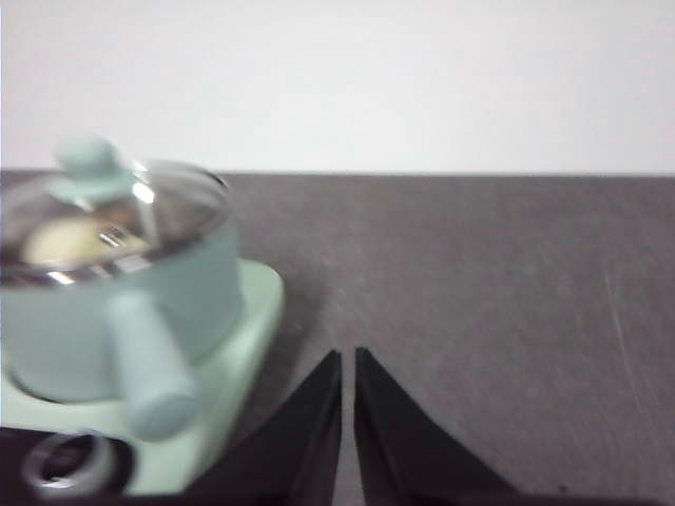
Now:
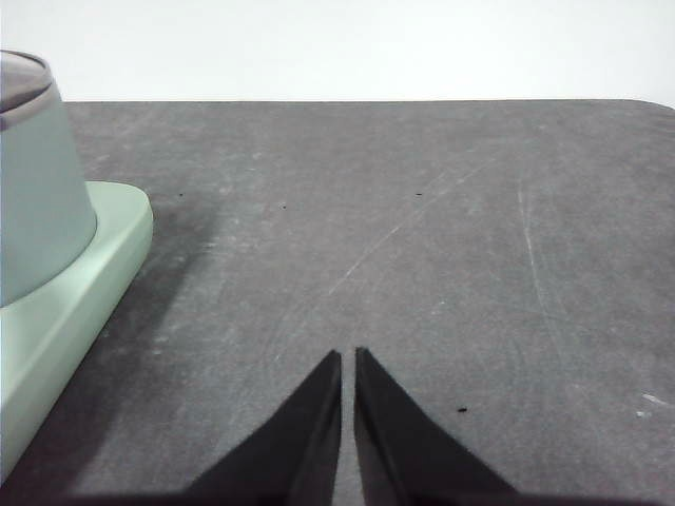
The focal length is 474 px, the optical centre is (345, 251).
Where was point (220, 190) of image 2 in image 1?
[326, 261]
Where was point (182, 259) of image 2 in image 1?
[300, 327]
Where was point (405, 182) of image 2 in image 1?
[493, 259]
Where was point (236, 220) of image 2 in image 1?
[342, 291]
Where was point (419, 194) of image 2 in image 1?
[508, 271]
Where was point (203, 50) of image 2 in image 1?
[306, 130]
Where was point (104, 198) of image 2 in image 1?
[247, 279]
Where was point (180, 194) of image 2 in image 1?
[291, 263]
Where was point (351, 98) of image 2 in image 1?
[436, 172]
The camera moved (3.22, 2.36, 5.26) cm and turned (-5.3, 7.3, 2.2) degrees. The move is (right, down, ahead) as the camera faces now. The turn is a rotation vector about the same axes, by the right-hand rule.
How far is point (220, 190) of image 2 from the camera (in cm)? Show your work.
Same point in image 1: (326, 261)
Lens distortion: small
With the camera's turn undone = (326, 261) rotated by (5.3, -7.3, -2.2) degrees = (264, 219)
Shift in x = 264 − 220 = 44 px
Pixels from centre = 264 − 345 = -81 px
Depth = (focal length × move right − pixels from centre × move ahead) / shift = (474 × 3.22 − (-81) × 5.26) / 44 = (1526.28 − (-426.06)) / 44 = 1952.34 / 44 = 44.4 cm
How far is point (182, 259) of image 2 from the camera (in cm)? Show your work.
Same point in image 1: (300, 327)
Lens distortion: small
With the camera's turn undone = (300, 327) rotated by (5.3, -7.3, -2.2) degrees = (241, 286)
Shift in x = 241 − 182 = 59 px
Pixels from centre = 241 − 345 = -104 px
Depth = (focal length × move right − pixels from centre × move ahead) / shift = (474 × 3.22 − (-104) × 5.26) / 59 = (1526.28 − (-547.04)) / 59 = 2073.32 / 59 = 35.1 cm
